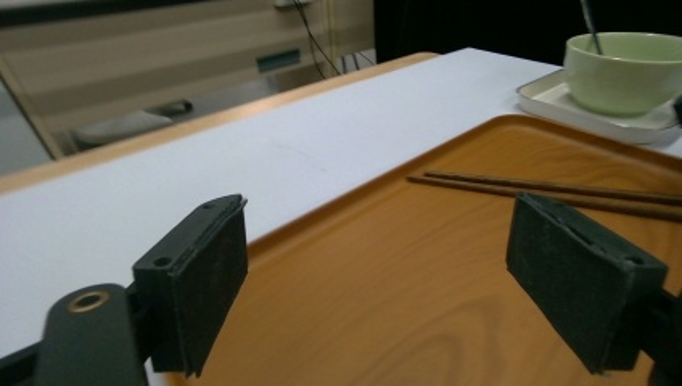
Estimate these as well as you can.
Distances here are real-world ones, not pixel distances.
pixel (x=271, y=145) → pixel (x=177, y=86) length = 1.15 m
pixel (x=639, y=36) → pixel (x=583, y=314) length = 0.48 m
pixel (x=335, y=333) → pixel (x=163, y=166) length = 0.26 m
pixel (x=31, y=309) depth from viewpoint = 0.21 m
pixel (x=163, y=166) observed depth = 0.35 m
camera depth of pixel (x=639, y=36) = 0.39 m
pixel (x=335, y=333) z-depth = 0.18 m
